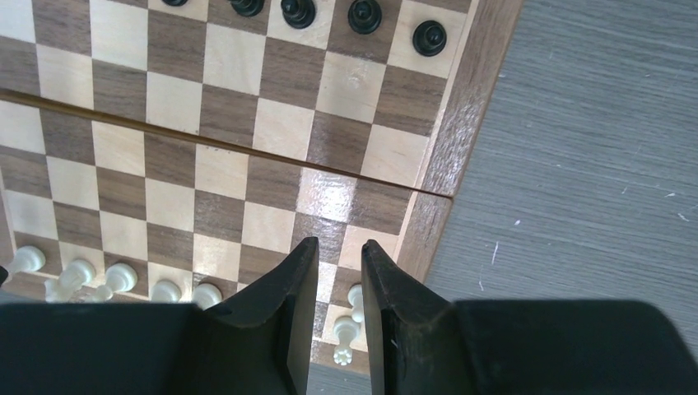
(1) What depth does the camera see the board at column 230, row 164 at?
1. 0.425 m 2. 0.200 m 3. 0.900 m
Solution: 2. 0.200 m
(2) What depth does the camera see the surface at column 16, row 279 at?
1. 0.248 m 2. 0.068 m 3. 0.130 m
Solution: 1. 0.248 m
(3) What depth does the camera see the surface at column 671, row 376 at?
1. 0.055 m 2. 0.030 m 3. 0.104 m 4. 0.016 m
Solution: 2. 0.030 m
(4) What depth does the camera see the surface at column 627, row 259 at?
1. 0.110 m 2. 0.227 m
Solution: 2. 0.227 m
